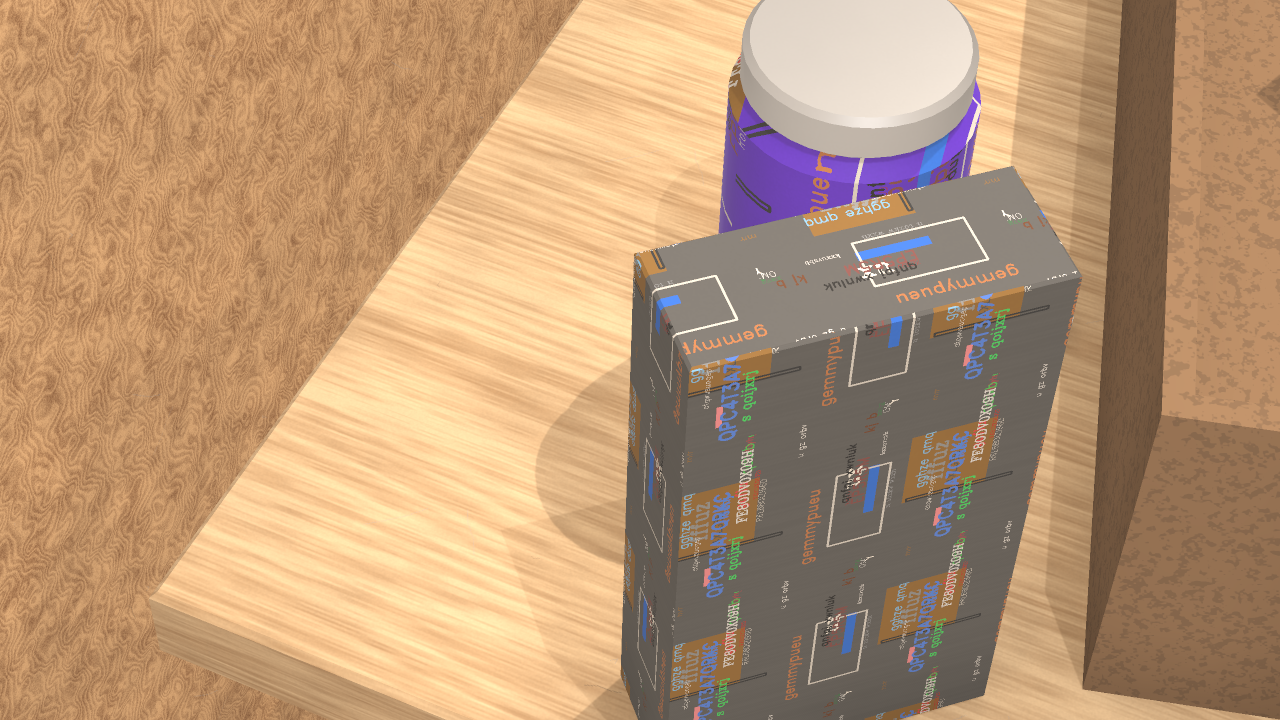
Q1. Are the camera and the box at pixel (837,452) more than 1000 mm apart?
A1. No

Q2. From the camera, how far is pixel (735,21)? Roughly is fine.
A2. About 864 mm

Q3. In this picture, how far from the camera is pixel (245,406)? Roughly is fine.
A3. About 1088 mm

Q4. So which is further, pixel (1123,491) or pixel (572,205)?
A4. Pixel (572,205)

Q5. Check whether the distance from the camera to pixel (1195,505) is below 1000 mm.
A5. Yes

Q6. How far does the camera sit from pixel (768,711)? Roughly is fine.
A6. About 648 mm

